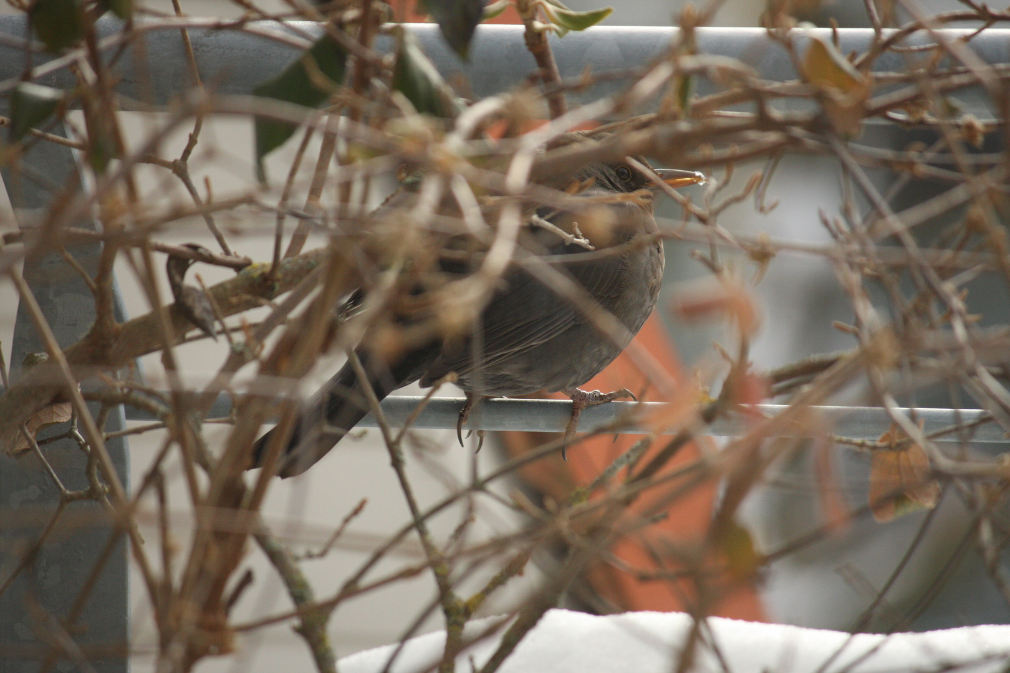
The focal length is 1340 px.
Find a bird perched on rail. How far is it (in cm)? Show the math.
Location: (511, 314)
Edges: (257, 465), (702, 181)
Size in pixels = sqrt((702 - 257)^2 + (465 - 181)^2) = 528 px
True size: about 27.3 cm
Distance = focal length * true size / size in pixels = 1340 * 27.3 / 528 = 69.3 cm
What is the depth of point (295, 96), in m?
0.429
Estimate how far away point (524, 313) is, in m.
0.691
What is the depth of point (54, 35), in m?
0.407
